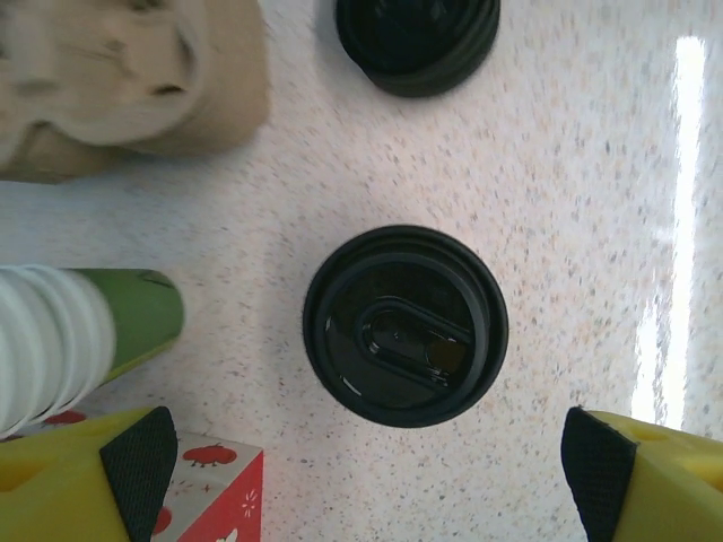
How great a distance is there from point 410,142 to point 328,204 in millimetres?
71

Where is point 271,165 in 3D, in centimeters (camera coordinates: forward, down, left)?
(32.1, -7.7, 6.5)

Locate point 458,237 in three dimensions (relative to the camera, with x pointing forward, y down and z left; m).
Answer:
(0.293, -0.022, -0.064)

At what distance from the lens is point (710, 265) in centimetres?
25.8

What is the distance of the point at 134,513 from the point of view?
0.260 feet

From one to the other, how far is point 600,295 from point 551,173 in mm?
82

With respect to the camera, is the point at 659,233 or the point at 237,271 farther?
the point at 237,271

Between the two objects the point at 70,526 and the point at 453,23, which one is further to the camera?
the point at 453,23

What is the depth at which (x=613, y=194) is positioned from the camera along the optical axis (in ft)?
0.88

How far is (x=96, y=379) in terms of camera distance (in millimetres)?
249

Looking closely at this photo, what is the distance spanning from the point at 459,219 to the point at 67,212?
0.32m

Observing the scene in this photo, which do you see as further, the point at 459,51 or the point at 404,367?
the point at 459,51

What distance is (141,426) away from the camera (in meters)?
0.08

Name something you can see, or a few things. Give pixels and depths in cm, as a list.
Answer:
- brown pulp cup carrier (124, 79): 25.9 cm
- red box (215, 495): 28.0 cm

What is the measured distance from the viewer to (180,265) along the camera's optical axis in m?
0.35

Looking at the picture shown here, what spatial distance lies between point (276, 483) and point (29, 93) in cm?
30.5

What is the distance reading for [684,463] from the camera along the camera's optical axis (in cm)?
6.8

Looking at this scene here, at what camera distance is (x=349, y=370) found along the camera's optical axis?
18.7 cm
